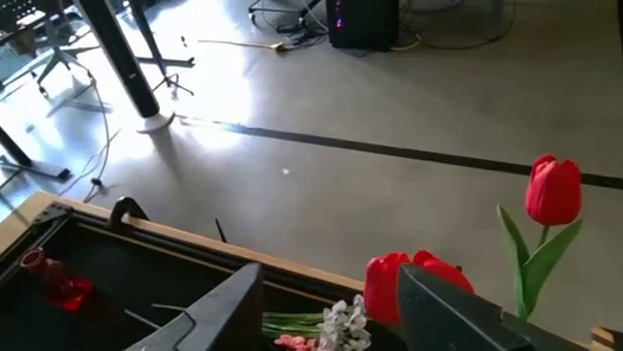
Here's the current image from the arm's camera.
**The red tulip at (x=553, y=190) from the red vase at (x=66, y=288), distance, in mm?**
That's roughly 674 millimetres.

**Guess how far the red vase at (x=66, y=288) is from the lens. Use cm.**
I'd say 61.9 centimetres.

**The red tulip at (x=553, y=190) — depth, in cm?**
The camera is 24.5 centimetres from the red tulip at (x=553, y=190).

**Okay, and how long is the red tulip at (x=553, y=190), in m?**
Estimated 0.045 metres.

